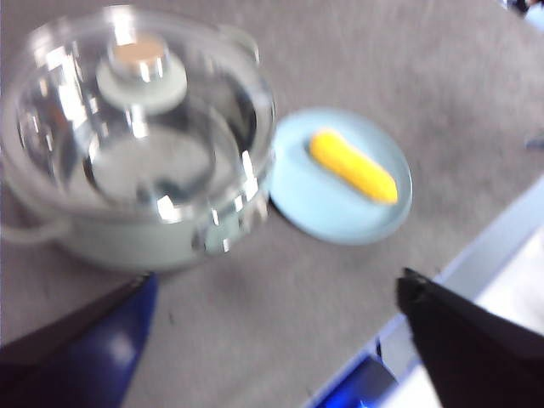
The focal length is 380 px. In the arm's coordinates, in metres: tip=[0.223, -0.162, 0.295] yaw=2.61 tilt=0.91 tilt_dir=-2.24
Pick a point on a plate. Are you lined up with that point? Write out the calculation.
Plate: at (297, 195)
Spot straight below the gripper: (229, 383)
Offset right in the image ~ 0.071 m
Offset up in the image ~ 0.211 m
Image right, in the arm's axes = (cos(yaw), sin(yaw)) = (cos(2.61), sin(2.61)) = (-0.862, 0.507)
Image up, in the arm's axes = (-sin(yaw), cos(yaw)) = (-0.507, -0.862)
Move = offset right * image right + offset up * image up = 0.071 * (-0.862, 0.507) + 0.211 * (-0.507, -0.862) = (-0.168, -0.146) m
New position = tip + move = (0.223, -0.162) + (-0.168, -0.146) = (0.055, -0.308) m
Distance to move = sqrt((-0.168)**2 + (-0.146)**2) = 0.223 m
Lined up (within 0.02 m)? 0.223 >= 0.02, so no
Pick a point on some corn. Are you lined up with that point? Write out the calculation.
Corn: at (353, 166)
Spot straight below the gripper: (229, 383)
Offset right in the image ~ 0.136 m
Offset up in the image ~ 0.244 m
Image right, in the arm's axes = (cos(yaw), sin(yaw)) = (cos(2.61), sin(2.61)) = (-0.862, 0.507)
Image up, in the arm's axes = (-sin(yaw), cos(yaw)) = (-0.507, -0.862)
Move = offset right * image right + offset up * image up = 0.136 * (-0.862, 0.507) + 0.244 * (-0.507, -0.862) = (-0.241, -0.141) m
New position = tip + move = (0.223, -0.162) + (-0.241, -0.141) = (-0.018, -0.303) m
Distance to move = sqrt((-0.241)**2 + (-0.141)**2) = 0.279 m
Lined up (within 0.02 m)? 0.279 >= 0.02, so no
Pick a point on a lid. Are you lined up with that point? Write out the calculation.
Lid: at (140, 140)
Spot straight below the gripper: (229, 383)
Offset right in the image ~ -0.120 m
Offset up in the image ~ 0.249 m
Image right, in the arm's axes = (cos(yaw), sin(yaw)) = (cos(2.61), sin(2.61)) = (-0.862, 0.507)
Image up, in the arm's axes = (-sin(yaw), cos(yaw)) = (-0.507, -0.862)
Move = offset right * image right + offset up * image up = -0.120 * (-0.862, 0.507) + 0.249 * (-0.507, -0.862) = (-0.023, -0.275) m
New position = tip + move = (0.223, -0.162) + (-0.023, -0.275) = (0.200, -0.437) m
Distance to move = sqrt((-0.023)**2 + (-0.275)**2) = 0.276 m
Lined up (within 0.02 m)? 0.276 >= 0.02, so no
